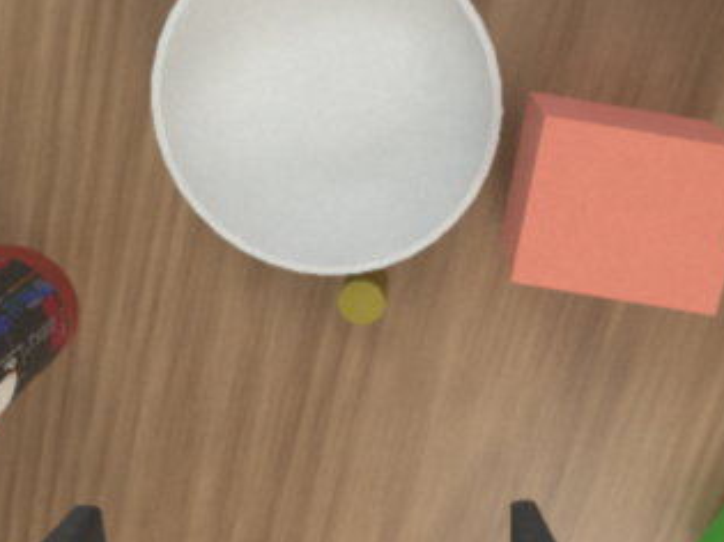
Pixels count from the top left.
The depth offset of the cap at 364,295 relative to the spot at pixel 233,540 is -7.2 centimeters.
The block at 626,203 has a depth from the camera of 30.1 centimeters.
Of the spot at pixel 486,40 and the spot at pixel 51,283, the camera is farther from the spot at pixel 51,283.
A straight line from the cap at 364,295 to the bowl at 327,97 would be 7.9 centimeters long.
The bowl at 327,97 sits 35.9 centimeters from the camera.
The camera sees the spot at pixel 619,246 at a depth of 30.6 centimeters.
